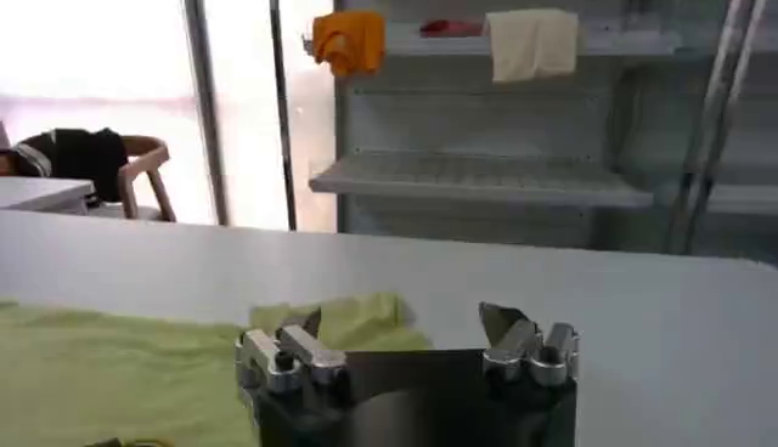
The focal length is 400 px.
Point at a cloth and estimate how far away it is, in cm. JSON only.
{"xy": [533, 34], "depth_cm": 93.2}
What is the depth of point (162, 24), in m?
1.710
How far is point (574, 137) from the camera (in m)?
1.333
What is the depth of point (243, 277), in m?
0.462
